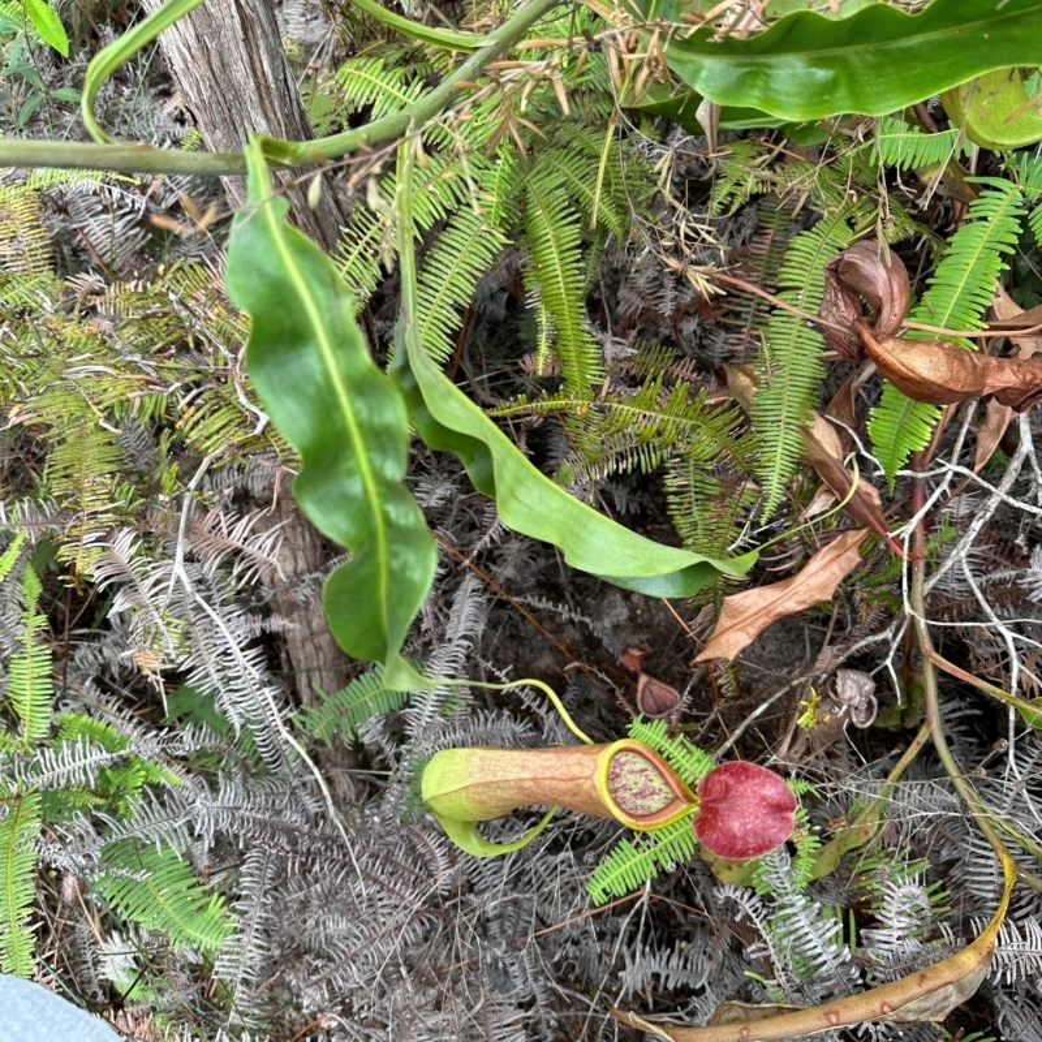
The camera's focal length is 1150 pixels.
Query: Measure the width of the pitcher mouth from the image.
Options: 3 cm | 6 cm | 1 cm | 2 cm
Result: 3 cm
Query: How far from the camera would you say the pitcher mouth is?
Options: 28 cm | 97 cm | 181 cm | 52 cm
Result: 52 cm
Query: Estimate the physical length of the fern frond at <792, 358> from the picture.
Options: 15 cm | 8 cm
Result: 15 cm
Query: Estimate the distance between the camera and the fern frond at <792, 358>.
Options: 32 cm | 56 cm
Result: 56 cm
